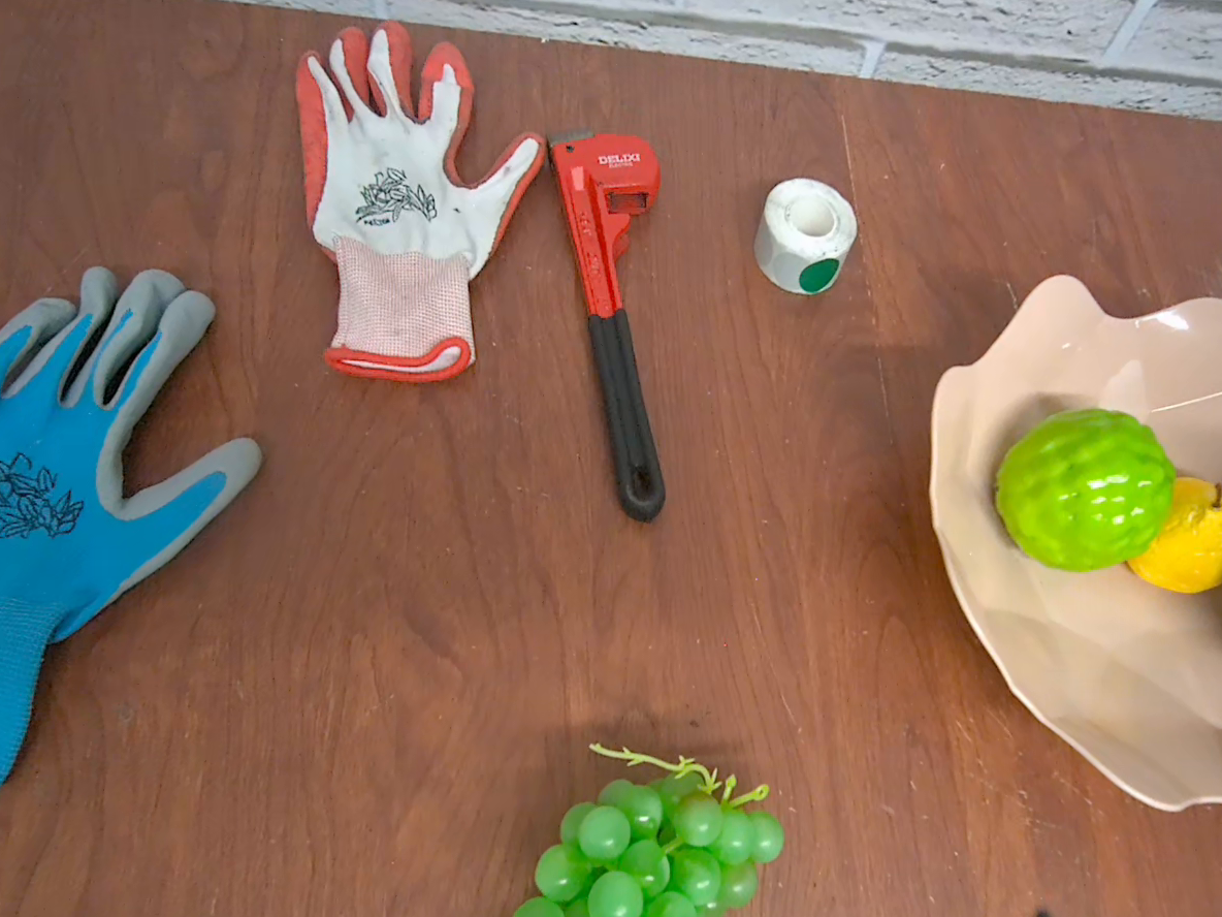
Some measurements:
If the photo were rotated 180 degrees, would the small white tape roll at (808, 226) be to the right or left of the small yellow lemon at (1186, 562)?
Right
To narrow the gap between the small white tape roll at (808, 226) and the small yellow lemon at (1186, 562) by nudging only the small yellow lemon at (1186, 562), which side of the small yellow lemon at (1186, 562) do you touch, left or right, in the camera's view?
Right
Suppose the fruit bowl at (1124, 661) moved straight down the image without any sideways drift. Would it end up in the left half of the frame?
No
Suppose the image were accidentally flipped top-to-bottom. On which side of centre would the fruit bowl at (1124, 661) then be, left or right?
Right
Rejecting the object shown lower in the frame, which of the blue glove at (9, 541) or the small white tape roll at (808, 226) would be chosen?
The small white tape roll
